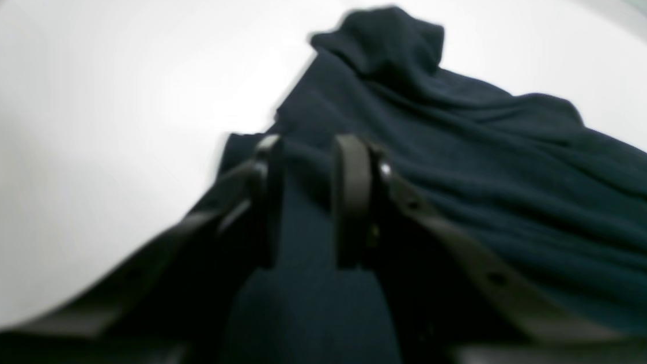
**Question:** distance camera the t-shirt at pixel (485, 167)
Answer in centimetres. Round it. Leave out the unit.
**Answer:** 25

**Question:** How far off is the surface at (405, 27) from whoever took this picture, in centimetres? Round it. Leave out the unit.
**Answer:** 26

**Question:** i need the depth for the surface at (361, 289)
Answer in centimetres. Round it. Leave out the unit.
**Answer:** 19

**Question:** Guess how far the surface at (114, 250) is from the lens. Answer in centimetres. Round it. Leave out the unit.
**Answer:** 18

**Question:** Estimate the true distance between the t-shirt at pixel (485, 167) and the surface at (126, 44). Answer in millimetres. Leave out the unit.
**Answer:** 294

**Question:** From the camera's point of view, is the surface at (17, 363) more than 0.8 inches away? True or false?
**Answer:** True

